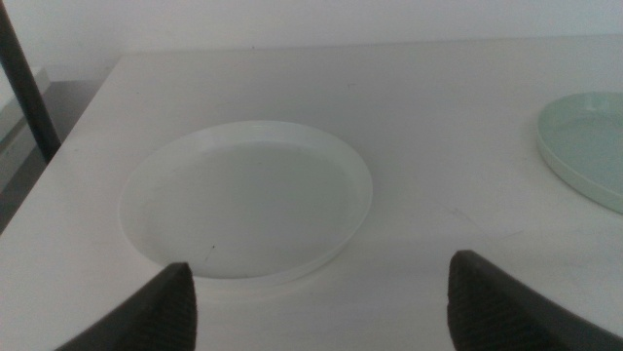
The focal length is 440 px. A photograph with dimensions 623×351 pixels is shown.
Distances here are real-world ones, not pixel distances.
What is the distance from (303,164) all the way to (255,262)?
116 mm

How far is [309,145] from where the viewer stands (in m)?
0.39

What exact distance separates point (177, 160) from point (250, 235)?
11.1 cm

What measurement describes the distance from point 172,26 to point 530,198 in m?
0.47

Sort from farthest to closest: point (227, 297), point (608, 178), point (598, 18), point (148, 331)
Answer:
point (598, 18) → point (608, 178) → point (227, 297) → point (148, 331)

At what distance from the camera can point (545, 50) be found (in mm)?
587

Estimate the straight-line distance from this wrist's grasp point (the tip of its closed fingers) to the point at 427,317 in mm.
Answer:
162

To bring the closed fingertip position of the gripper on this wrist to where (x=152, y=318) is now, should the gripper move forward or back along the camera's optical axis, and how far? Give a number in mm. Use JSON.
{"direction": "back", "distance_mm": 29}

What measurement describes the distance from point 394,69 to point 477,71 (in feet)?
0.33

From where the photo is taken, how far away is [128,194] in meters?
0.33

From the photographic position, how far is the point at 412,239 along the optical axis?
0.31m

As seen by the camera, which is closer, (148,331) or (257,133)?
(148,331)

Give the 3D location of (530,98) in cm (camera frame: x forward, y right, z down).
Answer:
(47.8, 23.6, -8.3)

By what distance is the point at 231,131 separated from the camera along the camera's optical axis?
15.85 inches

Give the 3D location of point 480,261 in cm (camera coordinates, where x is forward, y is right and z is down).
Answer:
(10.6, 4.1, 2.1)

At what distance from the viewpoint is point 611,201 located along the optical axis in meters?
0.32

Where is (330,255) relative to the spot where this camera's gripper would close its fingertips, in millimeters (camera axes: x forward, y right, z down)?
(167, 9, 21)

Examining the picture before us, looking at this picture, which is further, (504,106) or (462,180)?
(504,106)

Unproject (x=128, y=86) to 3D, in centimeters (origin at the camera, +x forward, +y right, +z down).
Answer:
(52.5, -21.7, -10.6)

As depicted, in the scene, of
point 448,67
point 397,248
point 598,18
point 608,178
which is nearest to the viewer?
point 397,248

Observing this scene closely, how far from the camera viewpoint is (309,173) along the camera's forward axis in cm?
37.3

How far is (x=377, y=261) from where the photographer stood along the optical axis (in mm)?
295

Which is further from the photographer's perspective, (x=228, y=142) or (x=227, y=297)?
(x=228, y=142)

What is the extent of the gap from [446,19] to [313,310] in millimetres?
475

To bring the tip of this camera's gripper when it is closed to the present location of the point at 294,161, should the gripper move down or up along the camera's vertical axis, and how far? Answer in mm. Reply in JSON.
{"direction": "up", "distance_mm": 44}

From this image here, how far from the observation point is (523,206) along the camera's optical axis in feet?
1.11

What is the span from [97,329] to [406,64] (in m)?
0.53
